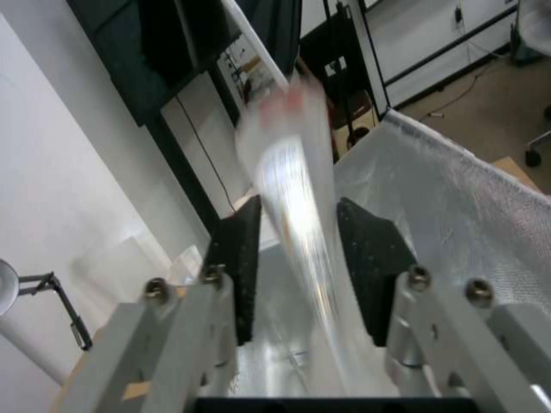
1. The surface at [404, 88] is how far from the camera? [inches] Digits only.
96.5
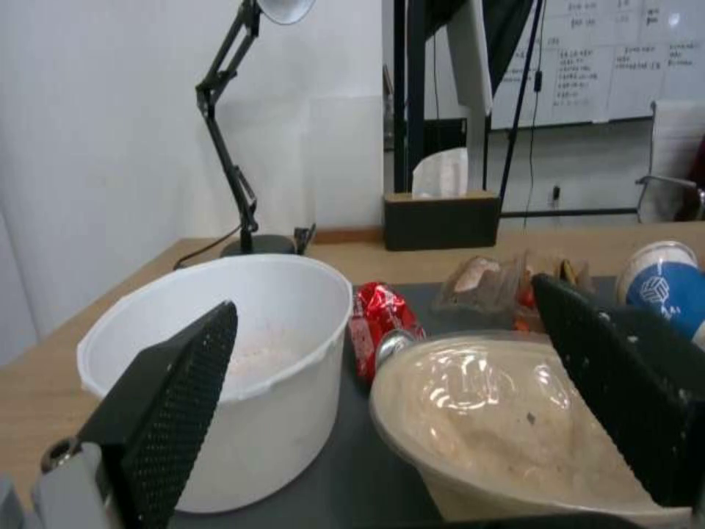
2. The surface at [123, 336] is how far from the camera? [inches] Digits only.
12.9
